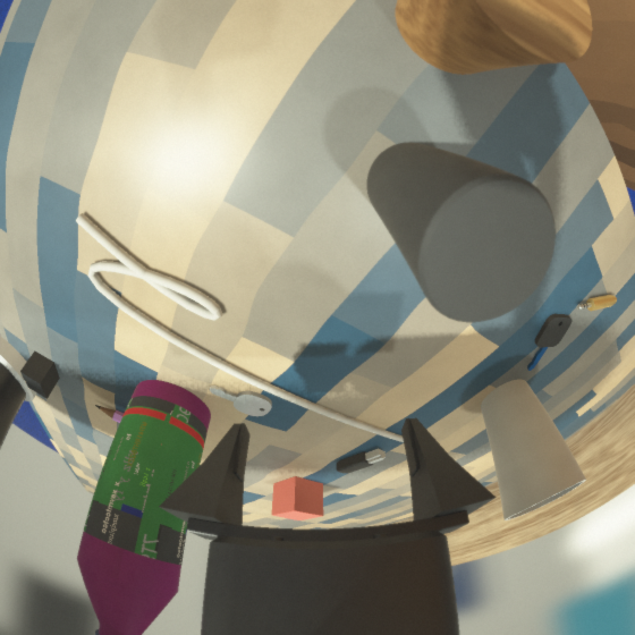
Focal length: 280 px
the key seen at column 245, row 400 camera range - 0.184 m
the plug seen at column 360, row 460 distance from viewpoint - 0.237 m
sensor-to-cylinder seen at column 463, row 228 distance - 0.046 m
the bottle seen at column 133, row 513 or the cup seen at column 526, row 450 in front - The bottle
